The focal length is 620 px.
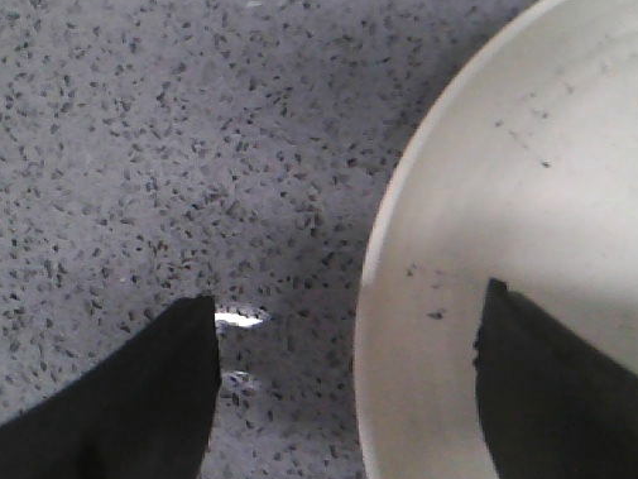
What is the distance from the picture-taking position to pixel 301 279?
0.171 m

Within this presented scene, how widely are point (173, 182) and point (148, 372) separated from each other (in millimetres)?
94

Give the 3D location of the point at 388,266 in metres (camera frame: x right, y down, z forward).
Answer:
(0.017, 0.006, 0.148)

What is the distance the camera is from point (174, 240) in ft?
0.574

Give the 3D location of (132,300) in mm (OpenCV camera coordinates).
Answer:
(-52, 17, 176)

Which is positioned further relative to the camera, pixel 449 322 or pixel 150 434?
pixel 449 322

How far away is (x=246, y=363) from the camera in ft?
0.566

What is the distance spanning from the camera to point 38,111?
0.180 metres

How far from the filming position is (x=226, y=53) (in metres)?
0.173

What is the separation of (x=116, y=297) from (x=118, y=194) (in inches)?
1.14

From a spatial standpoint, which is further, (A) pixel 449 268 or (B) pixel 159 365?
(A) pixel 449 268

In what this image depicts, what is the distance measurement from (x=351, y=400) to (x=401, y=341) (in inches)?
0.90

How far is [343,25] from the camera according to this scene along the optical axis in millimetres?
169

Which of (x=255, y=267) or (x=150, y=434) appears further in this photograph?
(x=255, y=267)

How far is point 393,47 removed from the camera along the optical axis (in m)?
0.167

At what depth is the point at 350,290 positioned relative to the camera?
0.555 ft

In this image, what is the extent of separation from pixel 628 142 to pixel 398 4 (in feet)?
0.235

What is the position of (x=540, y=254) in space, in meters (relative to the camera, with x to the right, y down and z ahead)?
(0.058, 0.004, 0.162)

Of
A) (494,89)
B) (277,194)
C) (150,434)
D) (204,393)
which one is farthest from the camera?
(277,194)

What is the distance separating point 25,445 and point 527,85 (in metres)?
0.136

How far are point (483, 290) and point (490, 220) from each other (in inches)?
0.73

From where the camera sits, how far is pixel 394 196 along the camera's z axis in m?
0.139

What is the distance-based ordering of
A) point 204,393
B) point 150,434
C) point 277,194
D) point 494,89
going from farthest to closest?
point 277,194 > point 494,89 > point 204,393 > point 150,434
